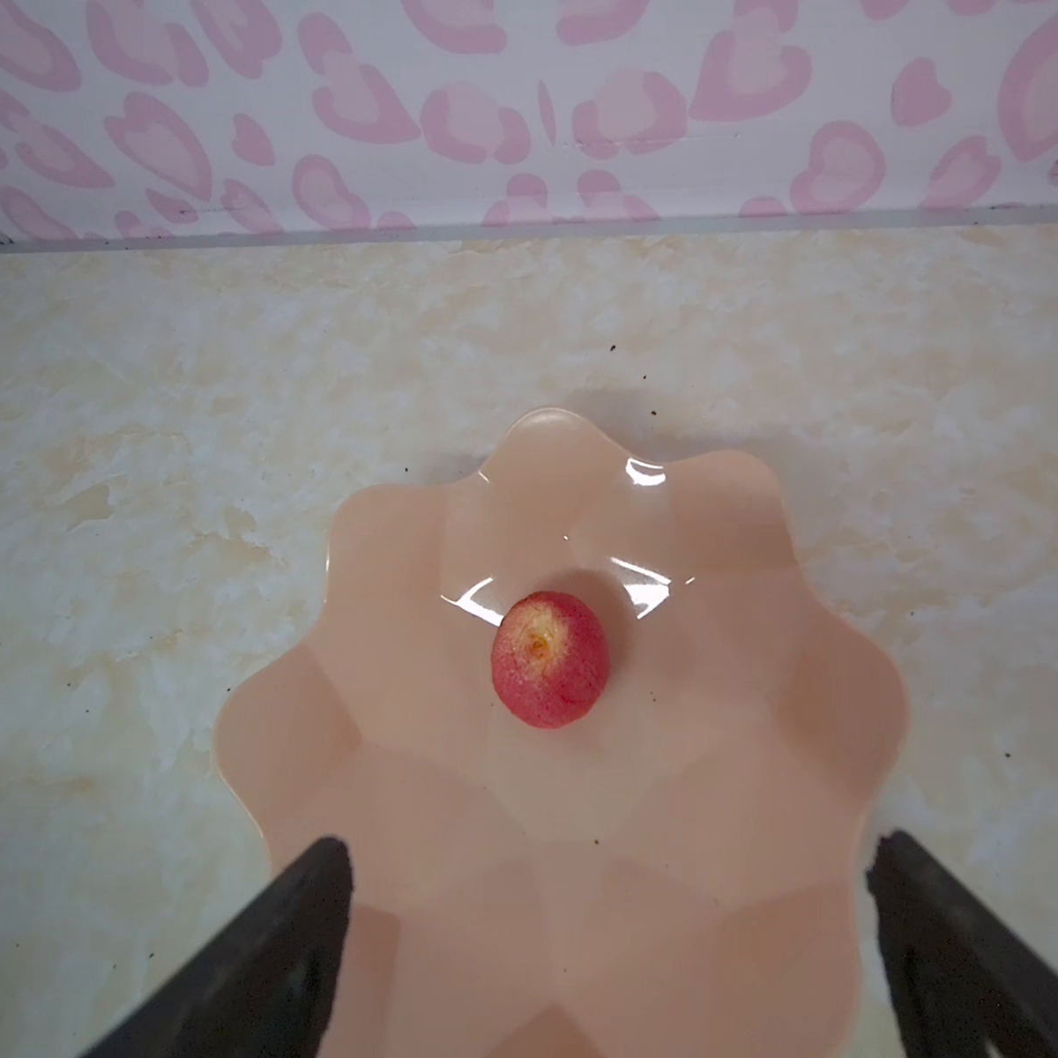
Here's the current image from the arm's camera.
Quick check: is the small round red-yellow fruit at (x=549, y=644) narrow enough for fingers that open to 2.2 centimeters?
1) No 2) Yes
1)
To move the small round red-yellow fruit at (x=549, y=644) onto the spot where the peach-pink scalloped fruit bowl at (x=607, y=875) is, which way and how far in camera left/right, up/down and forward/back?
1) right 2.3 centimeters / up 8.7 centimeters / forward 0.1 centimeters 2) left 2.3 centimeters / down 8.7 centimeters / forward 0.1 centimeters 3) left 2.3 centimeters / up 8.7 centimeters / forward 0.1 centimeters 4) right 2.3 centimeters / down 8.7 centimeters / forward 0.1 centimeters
4)
